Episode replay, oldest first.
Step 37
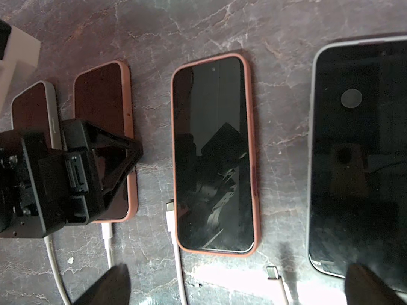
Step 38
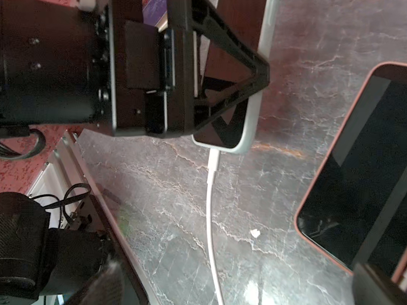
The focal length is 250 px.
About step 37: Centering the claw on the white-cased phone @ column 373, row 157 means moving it 89 mm to the right and 4 mm up.
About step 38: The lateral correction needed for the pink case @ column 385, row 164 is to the right.
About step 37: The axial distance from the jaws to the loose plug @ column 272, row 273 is 53 mm.
